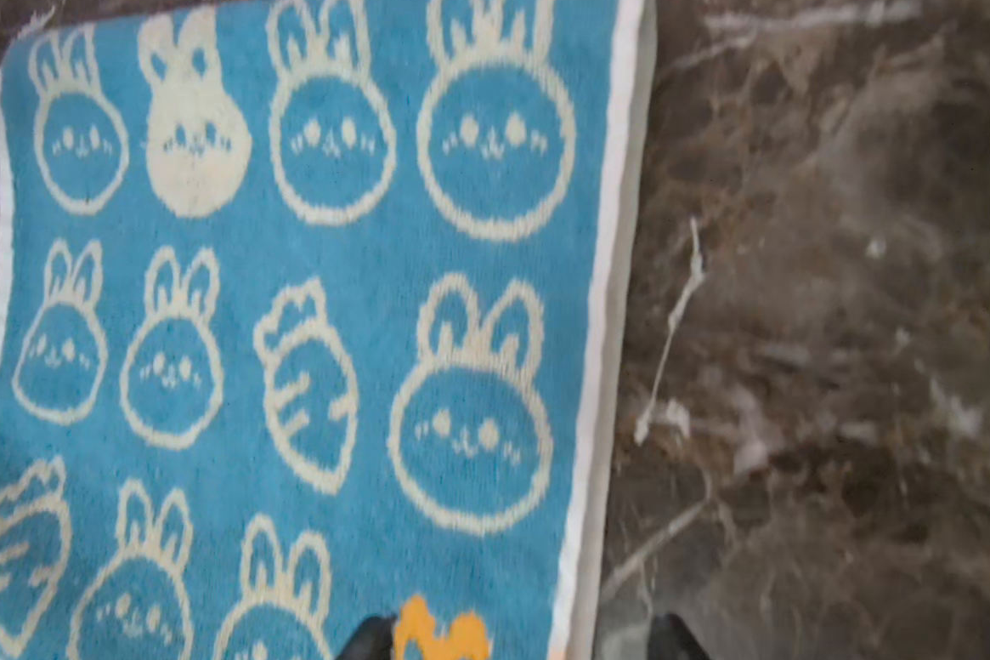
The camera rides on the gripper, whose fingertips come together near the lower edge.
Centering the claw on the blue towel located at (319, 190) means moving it 6.1 cm left and 3.9 cm up.
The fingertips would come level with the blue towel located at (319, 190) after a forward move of 12.3 cm.
